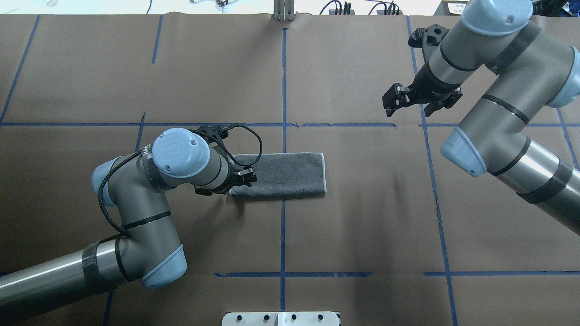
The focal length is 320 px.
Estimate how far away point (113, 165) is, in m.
0.507
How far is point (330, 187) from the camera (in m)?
0.830
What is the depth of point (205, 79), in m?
0.945
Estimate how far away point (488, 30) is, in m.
0.436
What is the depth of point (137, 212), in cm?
50.2
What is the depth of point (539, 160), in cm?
45.3
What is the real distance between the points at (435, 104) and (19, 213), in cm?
102.3
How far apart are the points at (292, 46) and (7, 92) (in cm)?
85.3
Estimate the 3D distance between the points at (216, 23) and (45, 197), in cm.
69.9
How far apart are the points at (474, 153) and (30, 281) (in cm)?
68.0
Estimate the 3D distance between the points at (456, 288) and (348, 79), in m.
0.622
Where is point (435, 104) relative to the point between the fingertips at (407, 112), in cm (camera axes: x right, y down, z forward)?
3.3, -0.7, -6.9
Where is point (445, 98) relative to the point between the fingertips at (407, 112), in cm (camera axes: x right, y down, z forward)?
2.6, -0.8, -12.8
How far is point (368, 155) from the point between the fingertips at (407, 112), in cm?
17.5
